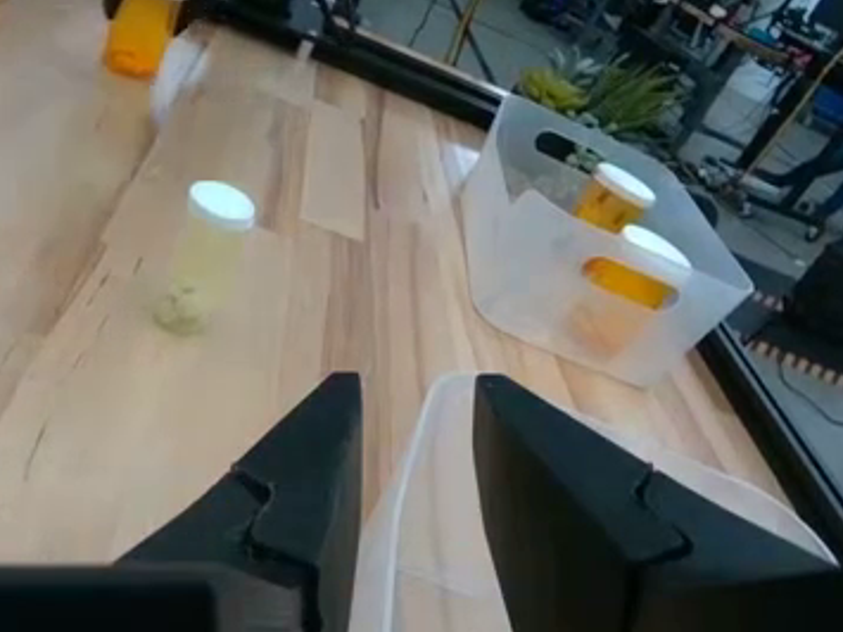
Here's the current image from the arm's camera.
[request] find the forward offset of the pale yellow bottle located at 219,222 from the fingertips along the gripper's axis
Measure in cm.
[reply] 19.0 centimetres
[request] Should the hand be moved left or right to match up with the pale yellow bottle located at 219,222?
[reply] left
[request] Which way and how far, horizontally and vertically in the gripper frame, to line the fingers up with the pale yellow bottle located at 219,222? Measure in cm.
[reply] left 6.2 centimetres; down 3.2 centimetres
